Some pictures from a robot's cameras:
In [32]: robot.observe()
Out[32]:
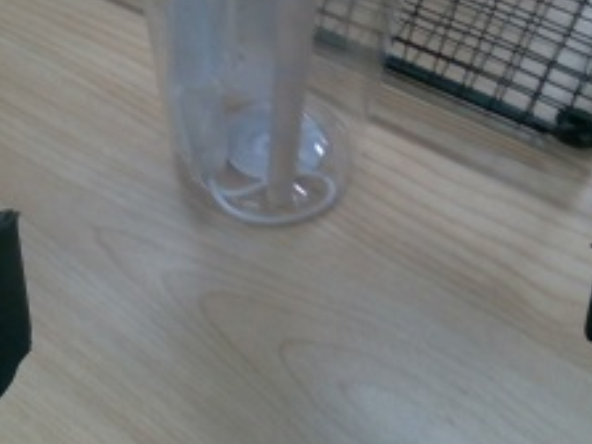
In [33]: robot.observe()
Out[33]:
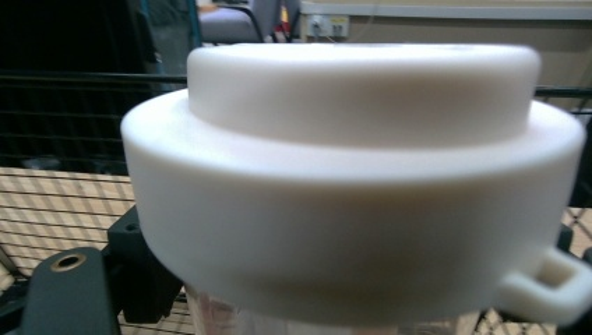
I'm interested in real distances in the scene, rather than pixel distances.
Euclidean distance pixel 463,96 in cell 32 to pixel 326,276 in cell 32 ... 101 mm.
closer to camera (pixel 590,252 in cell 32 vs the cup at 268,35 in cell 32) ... The cup at 268,35 in cell 32.
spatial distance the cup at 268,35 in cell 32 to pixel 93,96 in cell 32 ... 111 mm.
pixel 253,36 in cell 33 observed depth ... 2889 mm.
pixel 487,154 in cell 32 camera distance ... 228 mm.
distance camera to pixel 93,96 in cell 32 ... 231 mm.
